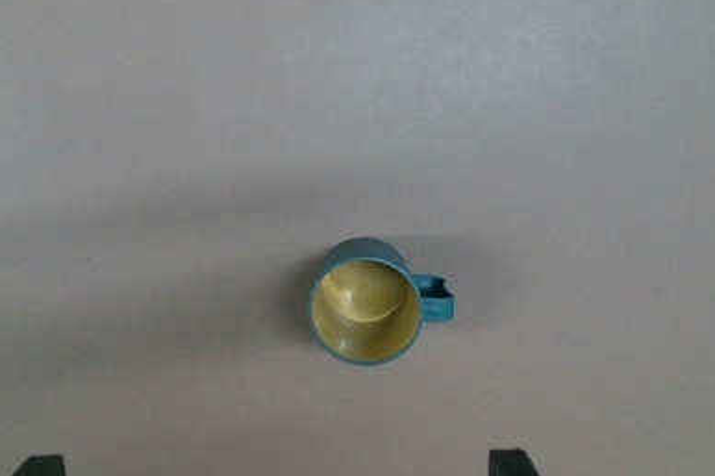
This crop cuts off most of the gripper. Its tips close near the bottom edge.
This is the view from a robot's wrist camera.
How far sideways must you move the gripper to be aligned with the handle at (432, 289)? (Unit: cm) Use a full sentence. The lateral move that lines the hand up with the handle at (432, 289) is 10.0 centimeters to the right.
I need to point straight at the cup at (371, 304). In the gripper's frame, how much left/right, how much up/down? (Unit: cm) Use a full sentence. In gripper coordinates, pointing the fingers straight at the cup at (371, 304) calls for a shift of 5.1 centimeters to the right and 7.7 centimeters down.
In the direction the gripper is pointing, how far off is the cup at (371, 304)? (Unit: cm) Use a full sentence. Measured along the approach axis, the fingertips are short of the cup at (371, 304) by 42.9 centimeters.
